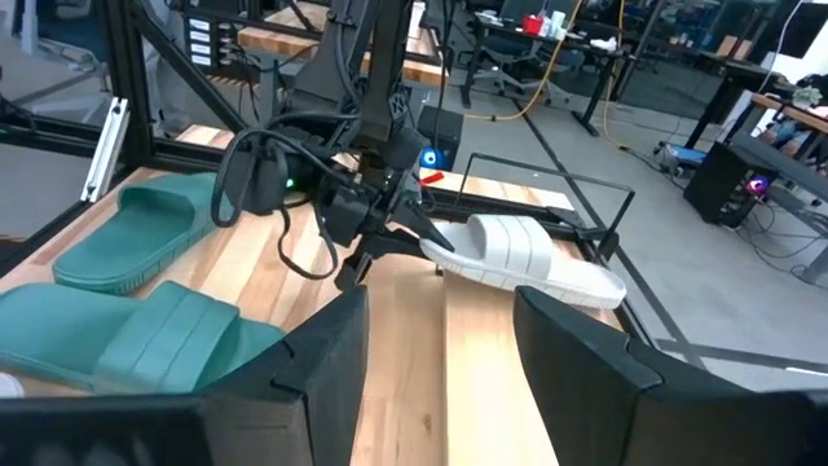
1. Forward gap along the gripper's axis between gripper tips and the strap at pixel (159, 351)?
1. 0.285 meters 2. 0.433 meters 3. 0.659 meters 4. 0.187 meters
4
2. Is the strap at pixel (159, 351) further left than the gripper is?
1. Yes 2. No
1
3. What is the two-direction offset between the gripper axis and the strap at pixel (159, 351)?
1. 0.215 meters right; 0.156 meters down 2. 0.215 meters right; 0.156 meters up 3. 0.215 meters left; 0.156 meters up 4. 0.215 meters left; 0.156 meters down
4
